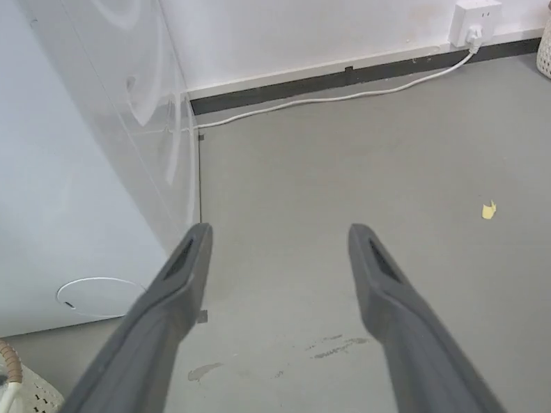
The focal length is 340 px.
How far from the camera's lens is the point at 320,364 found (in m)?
0.454

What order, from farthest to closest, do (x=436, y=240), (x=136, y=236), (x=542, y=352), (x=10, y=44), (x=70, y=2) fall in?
(x=436, y=240) → (x=542, y=352) → (x=136, y=236) → (x=70, y=2) → (x=10, y=44)

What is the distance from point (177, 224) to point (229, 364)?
0.208 meters

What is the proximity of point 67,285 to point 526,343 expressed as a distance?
1.955 ft

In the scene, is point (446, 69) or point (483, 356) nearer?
point (483, 356)

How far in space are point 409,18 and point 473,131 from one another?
11.88 inches

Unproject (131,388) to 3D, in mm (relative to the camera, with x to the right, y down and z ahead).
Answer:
(-26, 33, 60)

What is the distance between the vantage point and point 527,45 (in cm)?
87.7

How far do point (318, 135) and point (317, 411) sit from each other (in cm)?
54.9

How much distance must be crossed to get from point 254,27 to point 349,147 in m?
0.334

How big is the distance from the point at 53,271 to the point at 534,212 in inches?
28.62

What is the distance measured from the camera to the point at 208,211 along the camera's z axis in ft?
2.163

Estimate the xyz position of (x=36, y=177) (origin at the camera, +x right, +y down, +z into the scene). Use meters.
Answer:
(-0.206, -0.025, 0.286)

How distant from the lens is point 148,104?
437 millimetres

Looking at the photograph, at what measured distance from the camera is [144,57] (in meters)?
0.464

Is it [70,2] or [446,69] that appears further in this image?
[446,69]

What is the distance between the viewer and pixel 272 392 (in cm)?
43.7

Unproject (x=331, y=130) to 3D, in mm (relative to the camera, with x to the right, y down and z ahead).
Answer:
(125, -172, 776)

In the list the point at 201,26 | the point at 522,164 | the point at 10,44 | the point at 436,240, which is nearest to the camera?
the point at 10,44

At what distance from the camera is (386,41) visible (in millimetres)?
810

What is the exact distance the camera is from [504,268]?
1.689 feet

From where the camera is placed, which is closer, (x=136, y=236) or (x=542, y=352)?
(x=136, y=236)

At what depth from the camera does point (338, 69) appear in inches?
32.65
